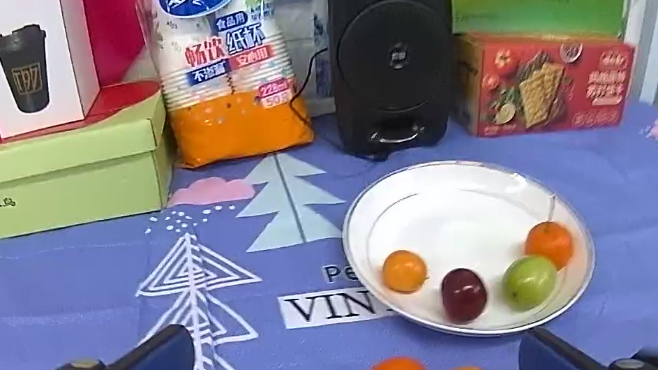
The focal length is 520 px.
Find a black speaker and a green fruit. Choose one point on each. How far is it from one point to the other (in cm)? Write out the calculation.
Black speaker: at (392, 52), depth ≈ 48.8 cm
Green fruit: at (532, 278), depth ≈ 35.3 cm
Gap in the image plane ≈ 22.1 cm
Depth gap = 48.8 - 35.3 = 13.5 cm
Total distance = sqrt(gap in the image plane^2 + depth gap^2) = sqrt(22.1^2 + 13.5^2) = 25.9 cm
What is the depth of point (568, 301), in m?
0.34
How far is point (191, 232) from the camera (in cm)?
44.0
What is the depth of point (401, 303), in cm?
36.6
